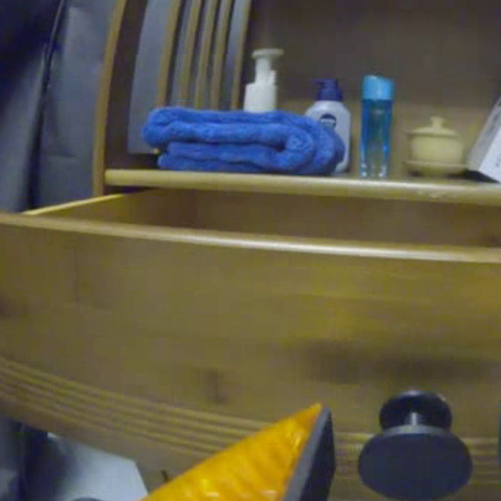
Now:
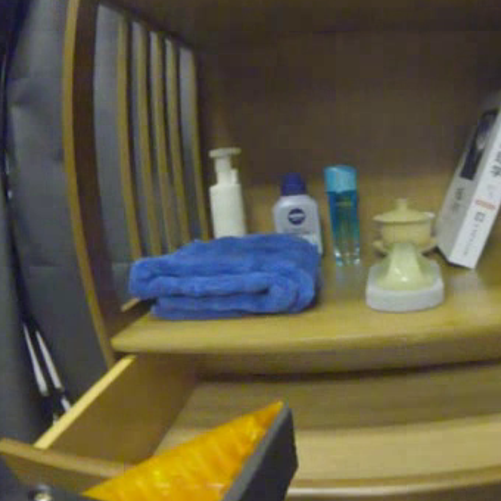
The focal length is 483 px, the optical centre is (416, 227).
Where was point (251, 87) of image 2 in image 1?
[306, 8]
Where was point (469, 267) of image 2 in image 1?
[499, 180]
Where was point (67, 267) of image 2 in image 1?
[84, 163]
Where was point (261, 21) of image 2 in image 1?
out of view
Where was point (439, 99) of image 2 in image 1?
[488, 38]
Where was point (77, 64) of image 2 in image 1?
out of view
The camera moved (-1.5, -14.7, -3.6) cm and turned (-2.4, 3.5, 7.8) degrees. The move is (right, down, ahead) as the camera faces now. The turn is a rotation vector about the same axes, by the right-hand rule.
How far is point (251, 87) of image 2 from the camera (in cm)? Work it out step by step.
Same point in image 1: (306, 8)
Lens distortion: too large to triangulate
Estimated depth ≈ 67.7 cm
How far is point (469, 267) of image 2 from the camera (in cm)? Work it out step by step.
Same point in image 1: (499, 180)
Lens distortion: too large to triangulate
Estimated depth ≈ 57.9 cm
